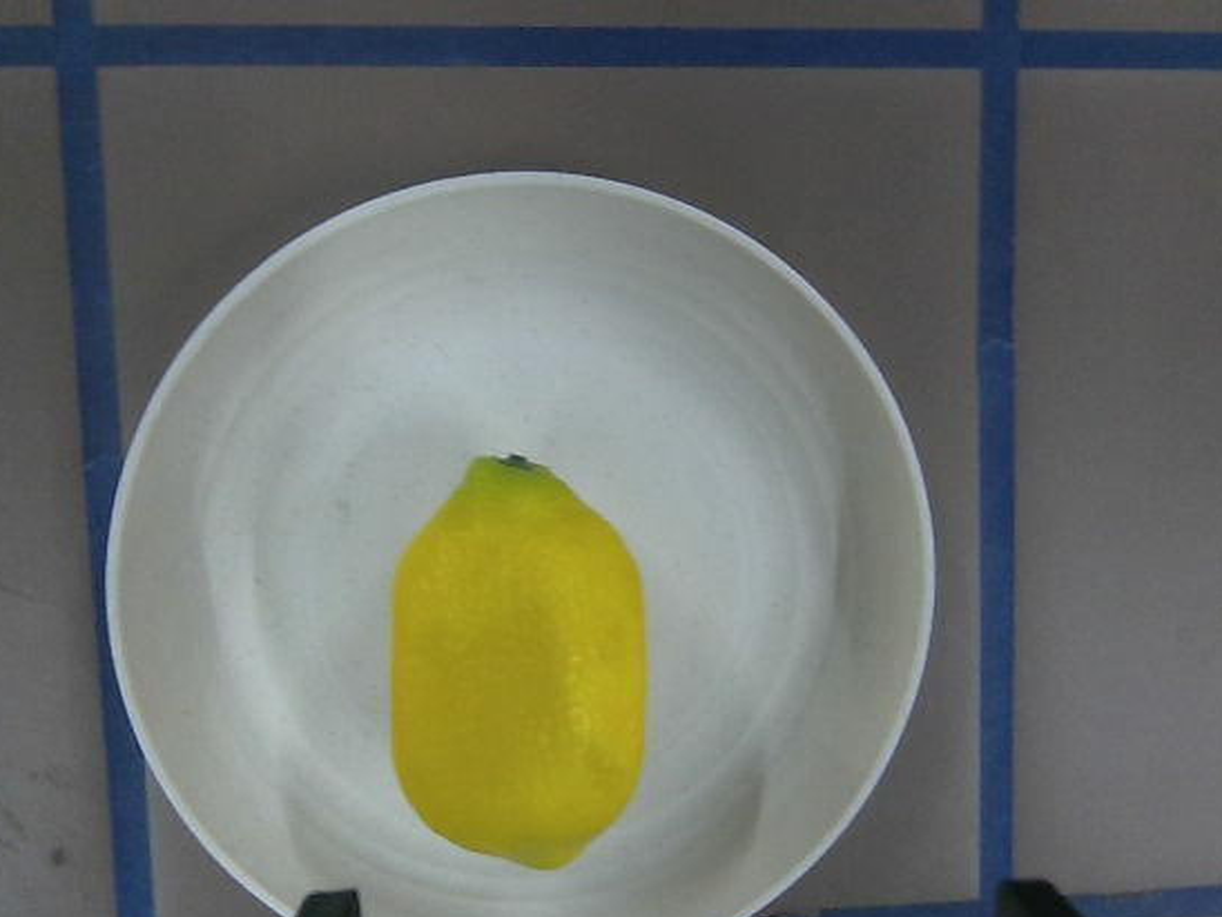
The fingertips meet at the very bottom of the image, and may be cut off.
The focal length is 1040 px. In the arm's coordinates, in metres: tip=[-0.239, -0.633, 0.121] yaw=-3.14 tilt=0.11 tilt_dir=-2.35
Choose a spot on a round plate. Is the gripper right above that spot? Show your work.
Round plate: pixel (768, 404)
Going straight down, the gripper lands at: (631, 798)
Error right in the image ≈ 0.042 m
Error up in the image ≈ 0.086 m
Image right, in the arm's axes = (cos(yaw), sin(yaw)) = (cos(-3.14), sin(-3.14)) = (-1.000, -0.002)
Image up, in the arm's axes = (-sin(yaw), cos(yaw)) = (0.002, -1.000)
Move = error right · image right + error up · image up = 0.042 · (-1.000, -0.002) + 0.086 · (0.002, -1.000) = (-0.042, -0.086) m
Target = tip + move = (-0.239, -0.633) + (-0.042, -0.086) = (-0.281, -0.719) m
Distance to move = √((-0.042)² + (-0.086)²) = 0.096 m
Lined up (within 0.02 m)? 0.096 ≥ 0.02, so no
